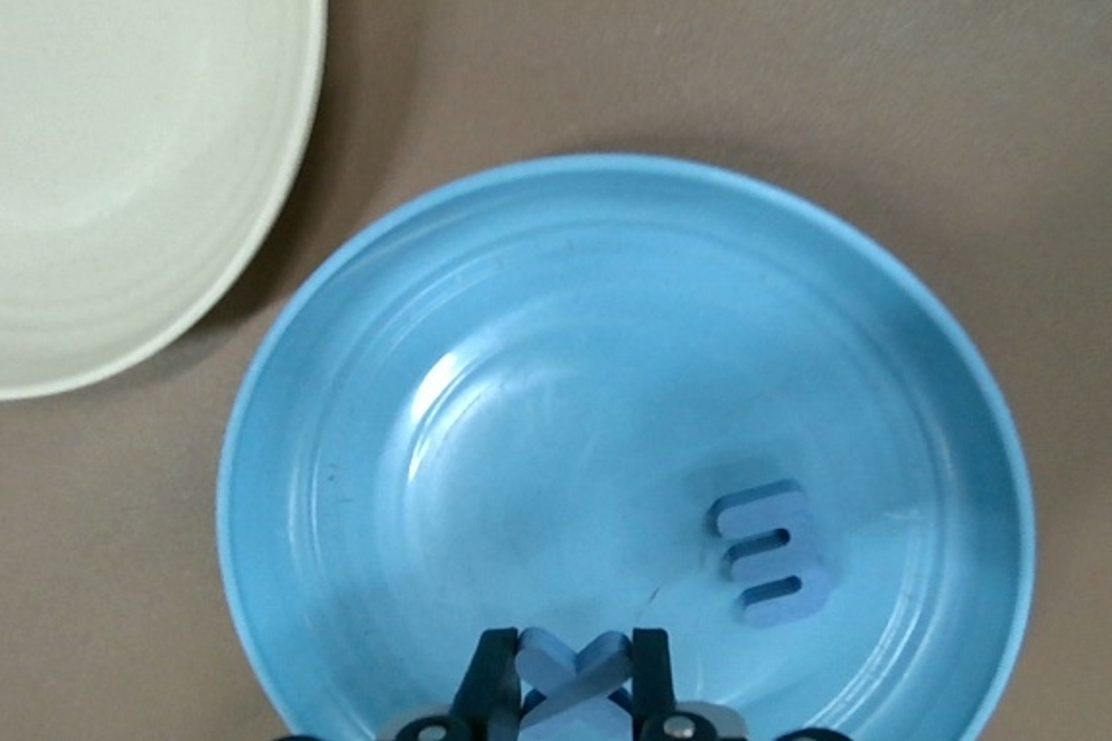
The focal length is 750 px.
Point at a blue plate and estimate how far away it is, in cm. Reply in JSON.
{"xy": [348, 417], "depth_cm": 19.6}
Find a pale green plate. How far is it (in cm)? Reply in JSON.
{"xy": [116, 145], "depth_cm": 19.0}
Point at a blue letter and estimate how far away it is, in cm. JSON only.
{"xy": [574, 672], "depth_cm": 14.8}
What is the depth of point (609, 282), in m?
0.185
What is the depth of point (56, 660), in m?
0.238
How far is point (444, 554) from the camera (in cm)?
21.1
